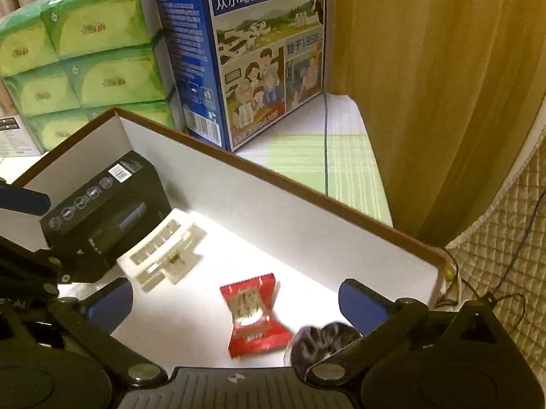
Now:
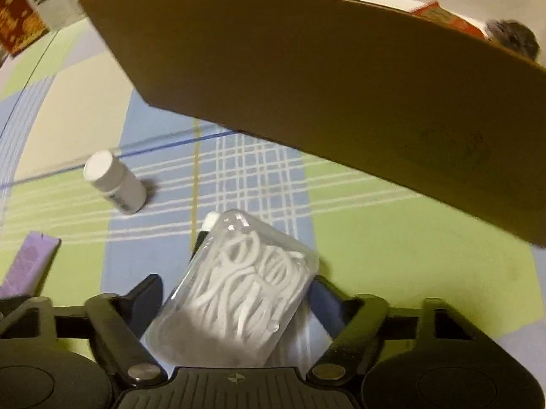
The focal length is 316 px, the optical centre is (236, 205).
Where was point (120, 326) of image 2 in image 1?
on the gripper
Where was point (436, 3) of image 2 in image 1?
[268, 276]
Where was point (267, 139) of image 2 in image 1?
hidden
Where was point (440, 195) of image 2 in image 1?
out of view
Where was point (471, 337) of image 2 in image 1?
on the gripper
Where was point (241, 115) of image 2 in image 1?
hidden
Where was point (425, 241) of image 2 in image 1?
out of view
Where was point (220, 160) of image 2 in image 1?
hidden
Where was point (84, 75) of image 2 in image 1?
out of view
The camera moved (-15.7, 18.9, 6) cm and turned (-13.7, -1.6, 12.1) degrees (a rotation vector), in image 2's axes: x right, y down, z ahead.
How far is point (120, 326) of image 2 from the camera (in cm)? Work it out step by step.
Match in image 1: it moves with the camera, so can't triangulate
Estimated depth ≈ 7.6 cm
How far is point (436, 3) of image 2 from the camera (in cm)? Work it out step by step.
Match in image 1: (268, 276)
Lens distortion: too large to triangulate
Estimated depth ≈ 21.7 cm
